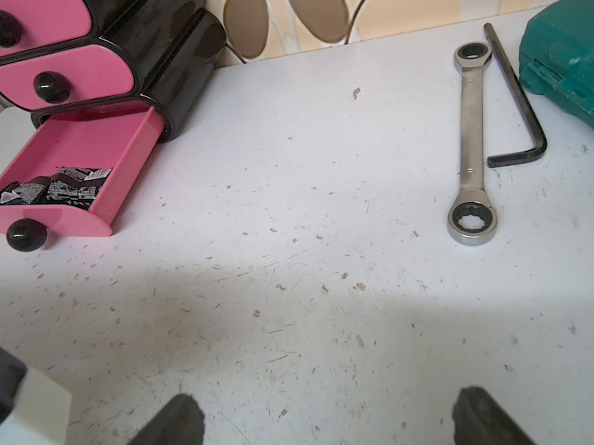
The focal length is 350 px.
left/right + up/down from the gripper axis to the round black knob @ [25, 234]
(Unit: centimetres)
28.9 cm left, 7.6 cm down

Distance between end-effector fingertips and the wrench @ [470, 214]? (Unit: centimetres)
20.5 cm

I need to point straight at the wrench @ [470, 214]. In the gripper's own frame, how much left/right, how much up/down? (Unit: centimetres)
10.9 cm right, 2.7 cm down

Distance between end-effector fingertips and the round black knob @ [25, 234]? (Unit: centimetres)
37.6 cm

